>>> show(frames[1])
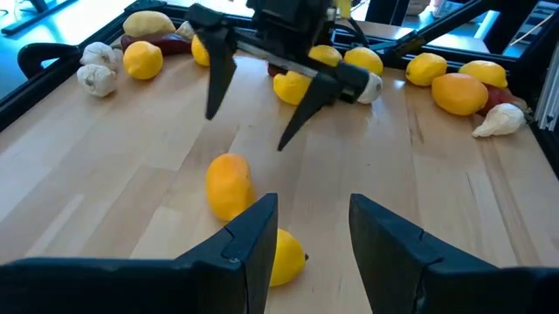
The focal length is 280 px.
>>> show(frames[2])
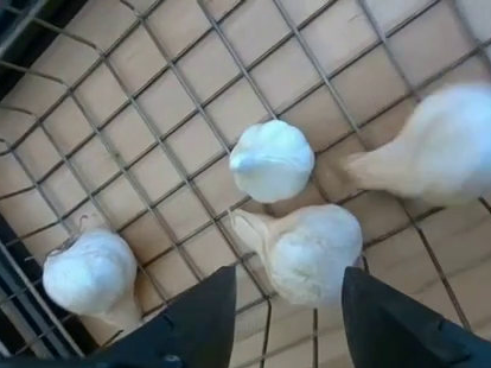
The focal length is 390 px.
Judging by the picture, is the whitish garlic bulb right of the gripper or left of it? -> Left.
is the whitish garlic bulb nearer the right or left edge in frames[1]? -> Left.
